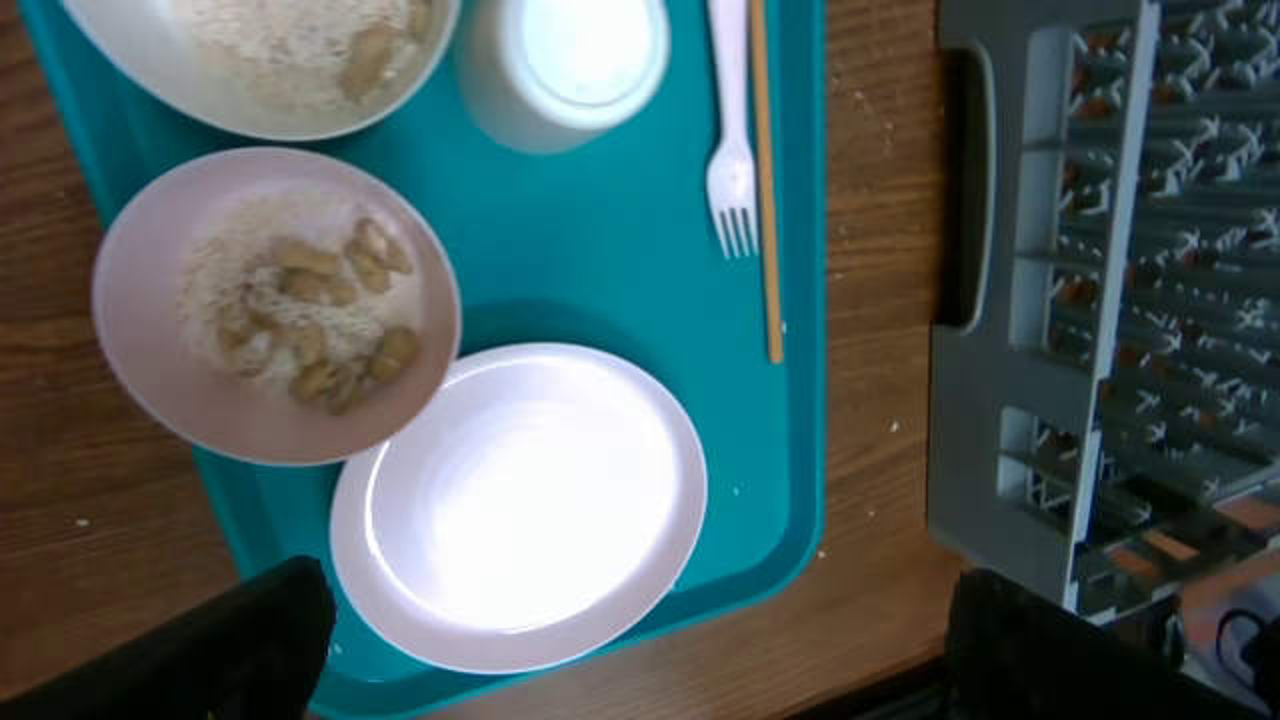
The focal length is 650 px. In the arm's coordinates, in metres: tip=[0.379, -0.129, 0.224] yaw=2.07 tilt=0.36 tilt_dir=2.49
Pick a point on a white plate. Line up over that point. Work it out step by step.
White plate: at (517, 519)
Going straight down, the gripper lands at: (482, 290)
Offset right in the image ≈ 0.010 m
Offset up in the image ≈ -0.123 m
Image right, in the arm's axes = (cos(yaw), sin(yaw)) = (cos(2.07), sin(2.07)) = (-0.479, 0.878)
Image up, in the arm's axes = (-sin(yaw), cos(yaw)) = (-0.878, -0.479)
Move = offset right × image right + offset up × image up = 0.010 × (-0.479, 0.878) + (-0.123) × (-0.878, -0.479) = (0.103, 0.068) m
Target = tip + move = (0.379, -0.129) + (0.103, 0.068) = (0.482, -0.061) m
Distance to move = √(0.103² + 0.068²) = 0.123 m
Lined up already (within 0.02 m)? 0.123 ≥ 0.02, so no
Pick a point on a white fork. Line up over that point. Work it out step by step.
White fork: at (731, 171)
Going straight down, the gripper lands at: (482, 290)
Offset right in the image ≈ 0.121 m
Offset up in the image ≈ 0.053 m
Image right, in the arm's axes = (cos(yaw), sin(yaw)) = (cos(2.07), sin(2.07)) = (-0.479, 0.878)
Image up, in the arm's axes = (-sin(yaw), cos(yaw)) = (-0.878, -0.479)
Move = offset right × image right + offset up × image up = 0.121 × (-0.479, 0.878) + 0.053 × (-0.878, -0.479) = (-0.104, 0.081) m
Target = tip + move = (0.379, -0.129) + (-0.104, 0.081) = (0.275, -0.048) m
Distance to move = √((-0.104)² + 0.081²) = 0.132 m
Lined up already (within 0.02 m)? 0.132 ≥ 0.02, so no
